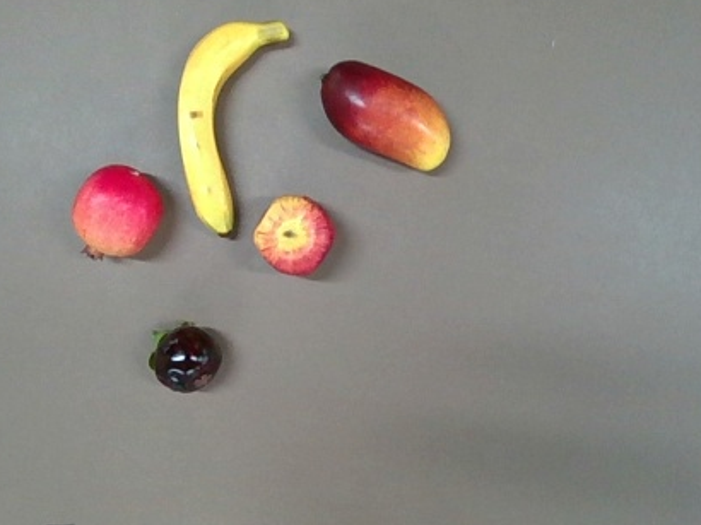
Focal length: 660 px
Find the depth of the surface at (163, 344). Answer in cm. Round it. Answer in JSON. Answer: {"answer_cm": 58}
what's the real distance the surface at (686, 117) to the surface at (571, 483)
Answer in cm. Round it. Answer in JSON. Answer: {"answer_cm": 35}
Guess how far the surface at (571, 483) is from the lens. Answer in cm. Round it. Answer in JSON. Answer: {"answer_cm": 62}
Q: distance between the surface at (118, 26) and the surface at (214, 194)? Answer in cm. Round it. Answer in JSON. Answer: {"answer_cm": 18}
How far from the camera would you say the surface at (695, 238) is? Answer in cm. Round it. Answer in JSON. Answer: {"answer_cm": 61}
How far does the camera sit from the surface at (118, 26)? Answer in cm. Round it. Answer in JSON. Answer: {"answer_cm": 61}
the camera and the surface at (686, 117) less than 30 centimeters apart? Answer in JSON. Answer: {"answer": false}
